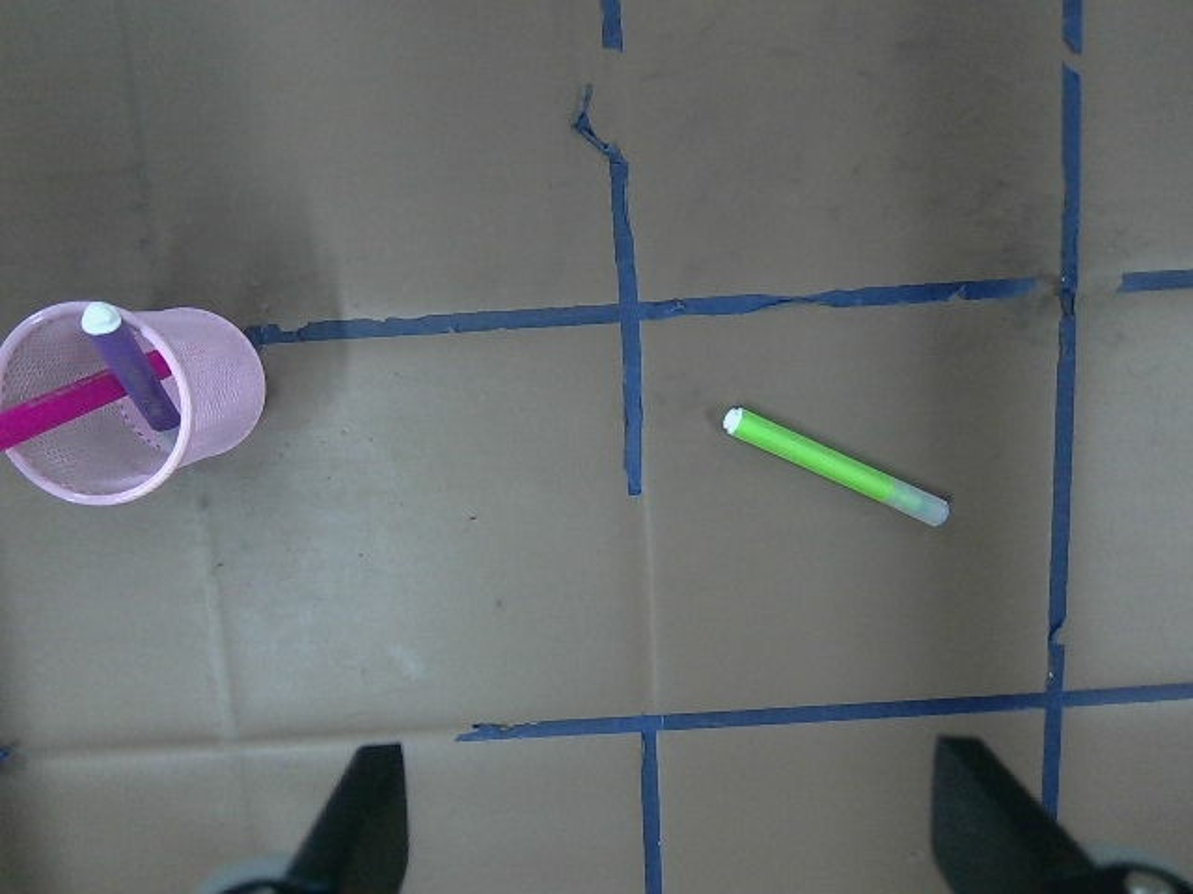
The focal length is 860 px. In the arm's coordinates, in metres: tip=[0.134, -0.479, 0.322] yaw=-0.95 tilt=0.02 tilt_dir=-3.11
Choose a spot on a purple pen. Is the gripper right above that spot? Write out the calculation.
Purple pen: pixel (114, 339)
Going straight down, the gripper lands at: (628, 490)
Gap right in the picture ≈ -0.216 m
Gap up in the picture ≈ 0.085 m
Picture right, in the arm's axes = (cos(yaw), sin(yaw)) = (cos(-0.95), sin(-0.95)) = (0.582, -0.813)
Picture up, in the arm's axes = (-sin(yaw), cos(yaw)) = (0.813, 0.582)
Move = gap right × picture right + gap up × picture up = -0.216 × (0.582, -0.813) + 0.085 × (0.813, 0.582) = (-0.057, 0.225) m
Goal = tip + move = (0.134, -0.479) + (-0.057, 0.225) = (0.077, -0.254) m
Distance to move = √((-0.057)² + 0.225²) = 0.232 m
Lined up (within 0.02 m)? 0.232 ≥ 0.02, so no
